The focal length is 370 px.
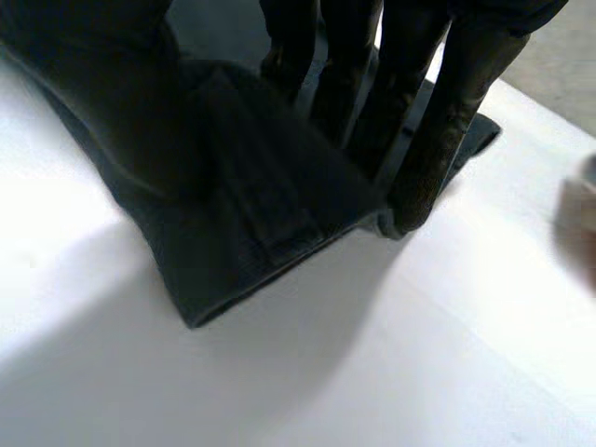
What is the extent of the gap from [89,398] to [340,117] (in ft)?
0.367

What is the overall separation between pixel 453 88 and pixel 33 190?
13.9cm

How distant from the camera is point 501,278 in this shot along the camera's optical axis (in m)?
0.192

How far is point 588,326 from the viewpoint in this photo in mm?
193

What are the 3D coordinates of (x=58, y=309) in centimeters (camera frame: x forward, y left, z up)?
(10.2, 6.7, -2.5)

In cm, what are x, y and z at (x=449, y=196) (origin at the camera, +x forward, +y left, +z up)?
(23.1, -9.7, 1.5)

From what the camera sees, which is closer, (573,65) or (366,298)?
(366,298)

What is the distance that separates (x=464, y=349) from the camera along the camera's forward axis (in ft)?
0.490

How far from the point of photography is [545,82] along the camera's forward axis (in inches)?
21.21

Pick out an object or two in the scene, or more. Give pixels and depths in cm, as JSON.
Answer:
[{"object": "cloth", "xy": [242, 242], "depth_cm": 11.5}]

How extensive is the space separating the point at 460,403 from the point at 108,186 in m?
0.150

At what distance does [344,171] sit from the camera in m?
0.120

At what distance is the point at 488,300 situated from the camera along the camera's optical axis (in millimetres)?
176

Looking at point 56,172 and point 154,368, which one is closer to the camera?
point 154,368

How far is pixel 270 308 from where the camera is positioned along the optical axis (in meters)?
0.128

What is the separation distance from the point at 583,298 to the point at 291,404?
19.6cm

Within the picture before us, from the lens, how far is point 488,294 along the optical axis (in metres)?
0.179

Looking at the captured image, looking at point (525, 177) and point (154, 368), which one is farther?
point (525, 177)
